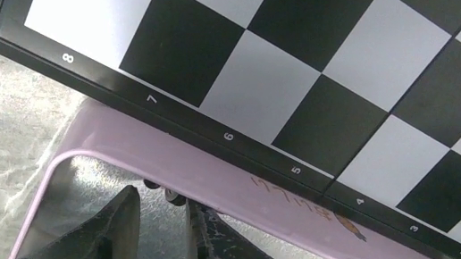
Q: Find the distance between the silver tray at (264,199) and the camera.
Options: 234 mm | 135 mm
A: 135 mm
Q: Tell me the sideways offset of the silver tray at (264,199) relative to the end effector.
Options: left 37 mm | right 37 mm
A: right 37 mm
